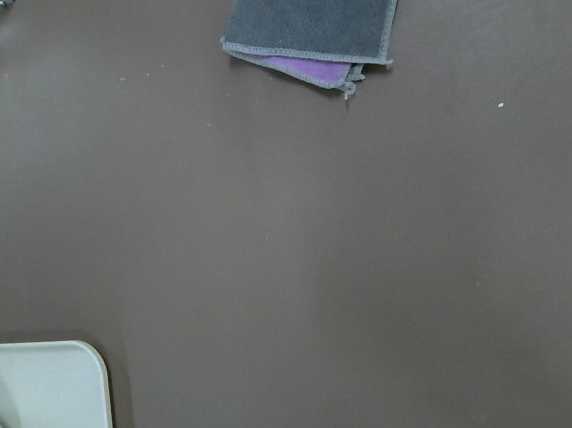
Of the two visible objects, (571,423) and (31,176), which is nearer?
(571,423)

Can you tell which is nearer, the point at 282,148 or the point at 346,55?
the point at 346,55

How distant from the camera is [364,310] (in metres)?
0.330

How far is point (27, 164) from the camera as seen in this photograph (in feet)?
1.449

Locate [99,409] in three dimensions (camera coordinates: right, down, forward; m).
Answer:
(-0.170, 0.178, 0.406)

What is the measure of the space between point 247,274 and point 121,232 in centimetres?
12.9

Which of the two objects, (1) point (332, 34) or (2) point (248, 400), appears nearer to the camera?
(1) point (332, 34)

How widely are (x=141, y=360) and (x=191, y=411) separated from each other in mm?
64

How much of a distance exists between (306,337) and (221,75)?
0.225 m

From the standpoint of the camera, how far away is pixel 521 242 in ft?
0.961

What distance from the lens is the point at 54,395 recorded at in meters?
0.424

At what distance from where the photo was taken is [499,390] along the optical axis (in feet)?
0.981

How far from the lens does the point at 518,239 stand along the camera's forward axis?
294 millimetres

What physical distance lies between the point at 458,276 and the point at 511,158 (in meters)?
0.088

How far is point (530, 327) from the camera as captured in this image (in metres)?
0.292

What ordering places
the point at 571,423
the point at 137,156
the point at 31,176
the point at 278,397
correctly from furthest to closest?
the point at 31,176, the point at 137,156, the point at 278,397, the point at 571,423

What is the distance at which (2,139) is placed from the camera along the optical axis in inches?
17.84

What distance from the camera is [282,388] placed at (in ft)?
1.157

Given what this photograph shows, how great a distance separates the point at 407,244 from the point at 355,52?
0.147 metres

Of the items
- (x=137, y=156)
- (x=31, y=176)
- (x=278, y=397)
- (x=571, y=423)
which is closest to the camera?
(x=571, y=423)

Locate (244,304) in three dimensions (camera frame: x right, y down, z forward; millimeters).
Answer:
(-34, 74, 364)

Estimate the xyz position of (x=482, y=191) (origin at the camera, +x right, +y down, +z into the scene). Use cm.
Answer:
(13.5, -1.6, 30.1)

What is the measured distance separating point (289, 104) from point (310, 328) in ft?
0.580
